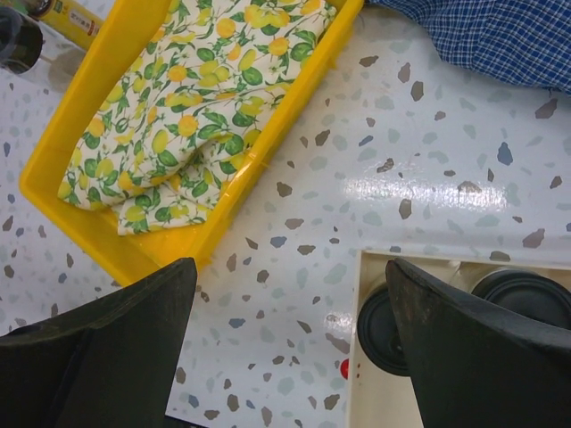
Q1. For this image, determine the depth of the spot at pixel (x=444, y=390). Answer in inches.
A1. 3.6

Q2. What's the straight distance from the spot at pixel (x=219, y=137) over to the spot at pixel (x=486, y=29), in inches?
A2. 9.6

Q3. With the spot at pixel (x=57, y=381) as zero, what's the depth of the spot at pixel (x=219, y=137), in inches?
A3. 11.0

